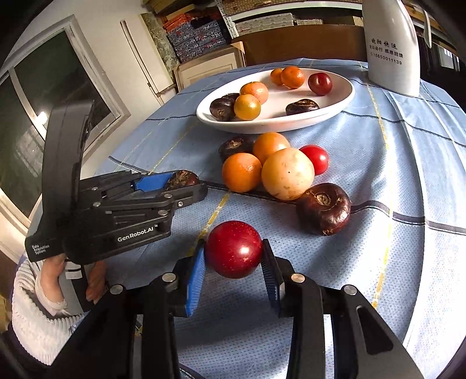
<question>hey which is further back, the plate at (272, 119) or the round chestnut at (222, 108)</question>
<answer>The round chestnut.</answer>
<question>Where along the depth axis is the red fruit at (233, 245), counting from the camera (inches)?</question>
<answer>4.0 in.</answer>
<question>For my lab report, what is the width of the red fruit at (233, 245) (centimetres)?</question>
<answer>3.5 cm.</answer>
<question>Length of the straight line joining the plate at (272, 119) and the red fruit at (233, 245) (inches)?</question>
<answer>5.2 in.</answer>
